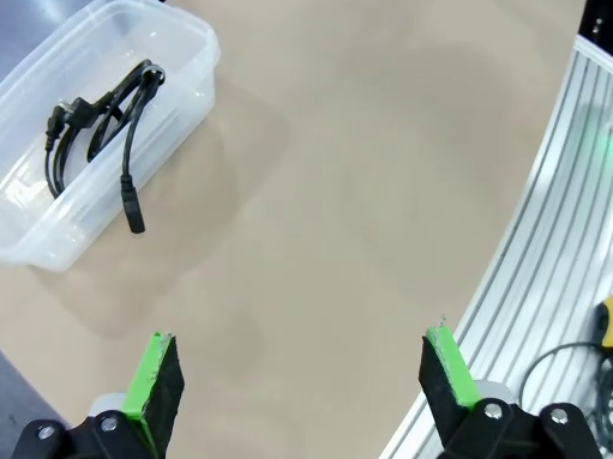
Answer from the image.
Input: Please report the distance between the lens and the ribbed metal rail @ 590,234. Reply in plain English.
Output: In this image, the depth of the ribbed metal rail @ 590,234 is roughly 0.633 meters.
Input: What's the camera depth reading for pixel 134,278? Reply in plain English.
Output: From the viewpoint of this photo, pixel 134,278 is 0.450 meters away.
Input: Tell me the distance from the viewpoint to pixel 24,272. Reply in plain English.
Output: The camera is separated from pixel 24,272 by 0.449 meters.
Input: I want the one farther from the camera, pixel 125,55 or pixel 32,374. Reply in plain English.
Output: Between pixel 125,55 and pixel 32,374, the one lying at greater depth is pixel 125,55.
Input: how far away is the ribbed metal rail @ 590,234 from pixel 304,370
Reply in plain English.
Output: A string stretched from pixel 304,370 to the ribbed metal rail @ 590,234 would measure 0.548 meters.
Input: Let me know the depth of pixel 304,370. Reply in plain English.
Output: Looking through the camera, pixel 304,370 is about 0.420 meters away.
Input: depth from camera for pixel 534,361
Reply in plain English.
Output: Pixel 534,361 sits 0.563 meters from the camera.
